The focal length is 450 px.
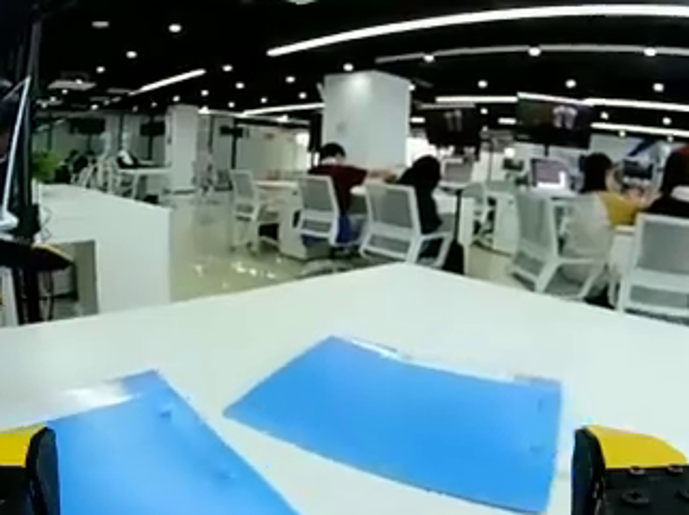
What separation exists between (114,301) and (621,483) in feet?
7.679

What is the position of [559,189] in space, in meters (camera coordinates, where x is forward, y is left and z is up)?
(3.247, -1.689, 0.506)

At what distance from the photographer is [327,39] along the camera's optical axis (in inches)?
196.37

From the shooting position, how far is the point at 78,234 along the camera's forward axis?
1.879 m

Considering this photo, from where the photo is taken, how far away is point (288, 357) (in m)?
0.592

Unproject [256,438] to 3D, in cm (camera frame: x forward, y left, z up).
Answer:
(39.8, 8.0, -17.2)

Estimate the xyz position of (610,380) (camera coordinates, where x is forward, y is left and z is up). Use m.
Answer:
(0.534, -0.370, -0.173)

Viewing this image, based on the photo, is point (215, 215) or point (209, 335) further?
point (215, 215)

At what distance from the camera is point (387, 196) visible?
3206 millimetres

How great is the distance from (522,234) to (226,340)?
8.663ft

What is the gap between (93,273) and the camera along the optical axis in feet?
6.568

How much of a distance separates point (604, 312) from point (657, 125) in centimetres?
672.7

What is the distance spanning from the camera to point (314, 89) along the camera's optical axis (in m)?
5.613

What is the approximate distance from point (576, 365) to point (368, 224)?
2.844 meters

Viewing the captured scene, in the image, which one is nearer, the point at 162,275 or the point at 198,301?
the point at 198,301

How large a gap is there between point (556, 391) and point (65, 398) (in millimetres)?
517

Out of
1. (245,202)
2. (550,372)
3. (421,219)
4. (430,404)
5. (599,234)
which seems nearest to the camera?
(430,404)

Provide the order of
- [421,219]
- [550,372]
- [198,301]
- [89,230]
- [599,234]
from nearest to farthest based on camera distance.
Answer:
[550,372], [198,301], [89,230], [599,234], [421,219]

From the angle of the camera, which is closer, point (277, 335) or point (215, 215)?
point (277, 335)

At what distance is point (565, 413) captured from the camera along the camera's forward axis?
18.18 inches

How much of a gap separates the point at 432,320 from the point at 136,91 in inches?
228.34

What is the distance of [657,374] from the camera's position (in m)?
0.540

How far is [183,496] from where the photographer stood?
0.905 ft
